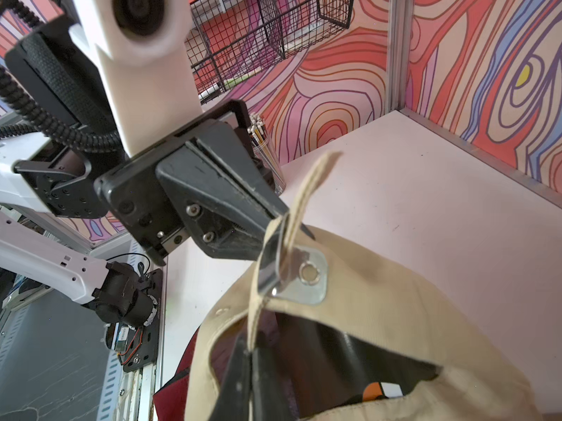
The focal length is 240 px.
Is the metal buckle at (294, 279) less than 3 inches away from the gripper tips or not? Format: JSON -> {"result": true}
